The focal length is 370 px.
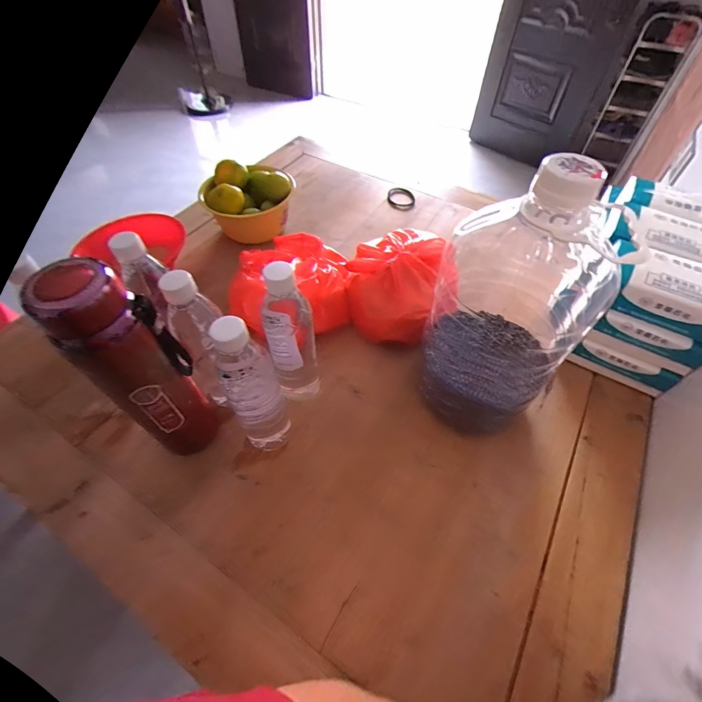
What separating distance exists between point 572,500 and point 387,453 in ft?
0.776

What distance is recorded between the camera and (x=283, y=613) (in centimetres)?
39.6

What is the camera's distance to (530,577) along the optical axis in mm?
412

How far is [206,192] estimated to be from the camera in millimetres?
750

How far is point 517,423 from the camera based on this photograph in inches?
20.65

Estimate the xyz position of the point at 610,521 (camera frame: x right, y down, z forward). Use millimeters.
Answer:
(311, 205, 442)

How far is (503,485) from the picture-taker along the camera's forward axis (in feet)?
1.556

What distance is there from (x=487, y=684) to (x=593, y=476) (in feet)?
0.891

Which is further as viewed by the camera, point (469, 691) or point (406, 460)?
point (406, 460)

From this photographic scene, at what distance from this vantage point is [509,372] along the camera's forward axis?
1.511 ft

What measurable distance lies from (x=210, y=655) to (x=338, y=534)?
0.561 ft

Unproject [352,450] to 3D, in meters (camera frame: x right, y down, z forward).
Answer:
(0.002, 0.138, 0.512)

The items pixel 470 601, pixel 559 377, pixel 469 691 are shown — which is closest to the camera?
pixel 469 691

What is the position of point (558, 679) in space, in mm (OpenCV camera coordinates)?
(202, 320, 359)

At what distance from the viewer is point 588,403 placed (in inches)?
21.38

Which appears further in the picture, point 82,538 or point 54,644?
point 82,538

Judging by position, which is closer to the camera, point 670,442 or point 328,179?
point 670,442

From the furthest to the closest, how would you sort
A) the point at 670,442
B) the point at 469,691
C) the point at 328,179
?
the point at 328,179
the point at 670,442
the point at 469,691

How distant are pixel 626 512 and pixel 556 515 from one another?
8.6 cm

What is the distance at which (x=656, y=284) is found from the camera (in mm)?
450

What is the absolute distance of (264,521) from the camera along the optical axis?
1.486 ft

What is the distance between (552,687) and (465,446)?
249mm

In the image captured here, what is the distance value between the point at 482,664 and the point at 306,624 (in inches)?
7.18
